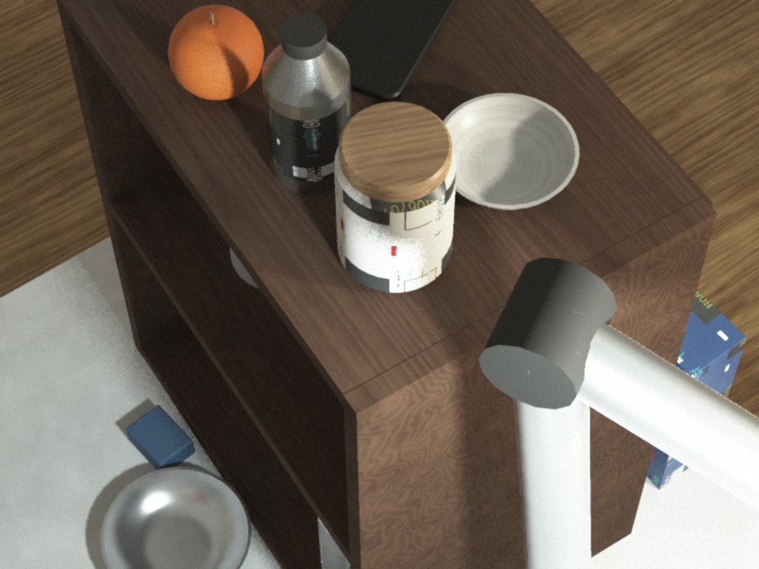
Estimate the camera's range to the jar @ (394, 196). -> 113cm
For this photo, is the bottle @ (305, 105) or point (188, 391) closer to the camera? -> the bottle @ (305, 105)
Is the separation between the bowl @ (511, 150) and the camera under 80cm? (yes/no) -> no
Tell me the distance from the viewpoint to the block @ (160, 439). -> 173cm
